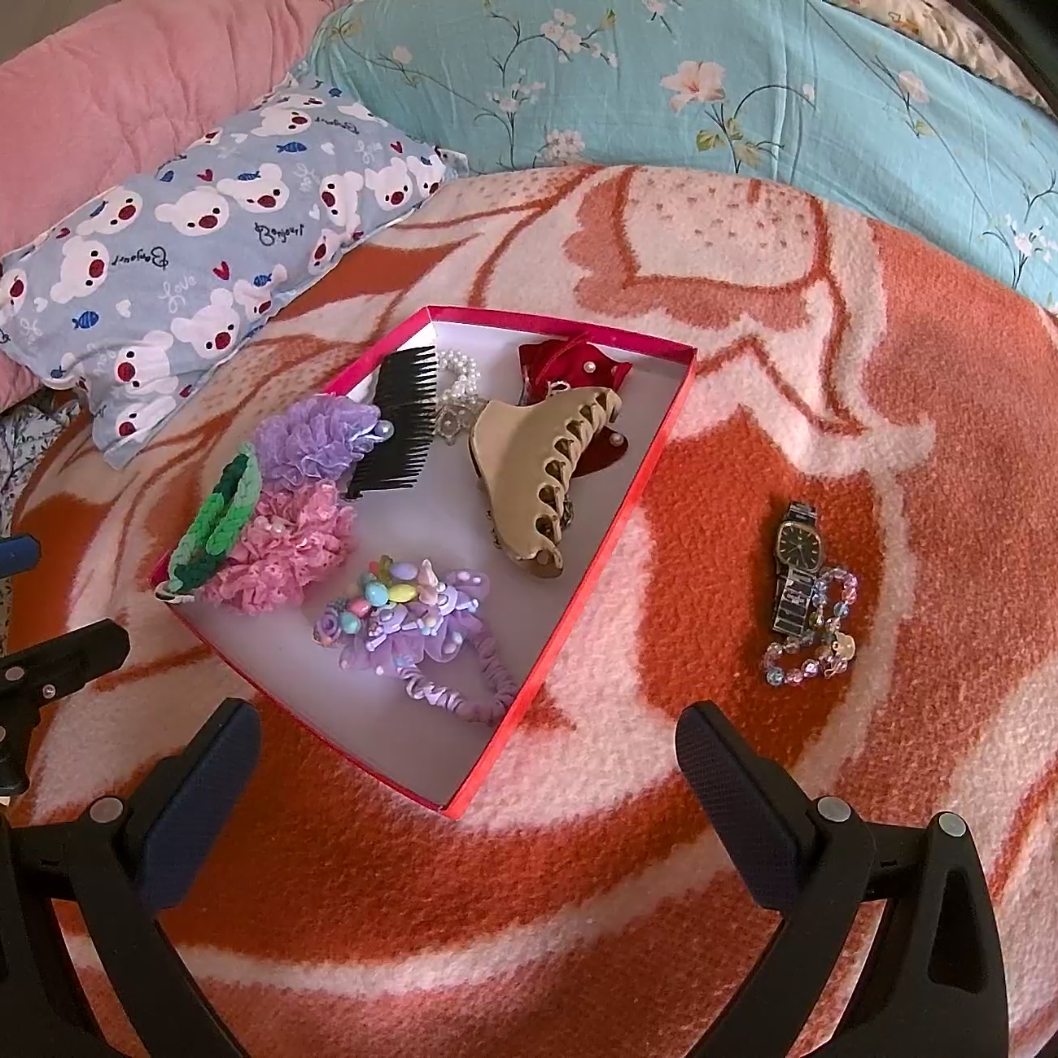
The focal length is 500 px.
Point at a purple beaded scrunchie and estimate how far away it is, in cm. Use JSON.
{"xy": [407, 618], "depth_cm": 19.4}
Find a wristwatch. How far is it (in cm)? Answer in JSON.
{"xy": [801, 553], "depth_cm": 21.1}
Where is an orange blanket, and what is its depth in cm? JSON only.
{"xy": [872, 380], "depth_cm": 25.2}
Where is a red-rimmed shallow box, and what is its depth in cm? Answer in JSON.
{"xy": [407, 744], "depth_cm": 19.0}
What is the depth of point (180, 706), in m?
0.209
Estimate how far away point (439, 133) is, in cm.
47.8
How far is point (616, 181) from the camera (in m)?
0.384
